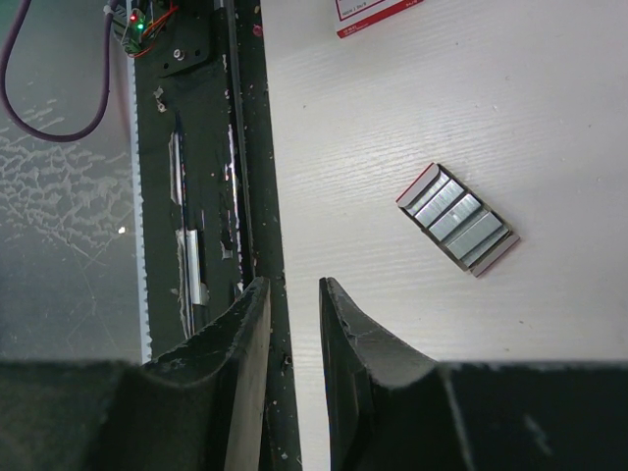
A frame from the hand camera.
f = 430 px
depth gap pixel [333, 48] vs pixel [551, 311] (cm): 8
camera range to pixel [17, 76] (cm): 53
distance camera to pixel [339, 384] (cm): 8
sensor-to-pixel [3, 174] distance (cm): 53
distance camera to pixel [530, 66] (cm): 29
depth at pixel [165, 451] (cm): 4
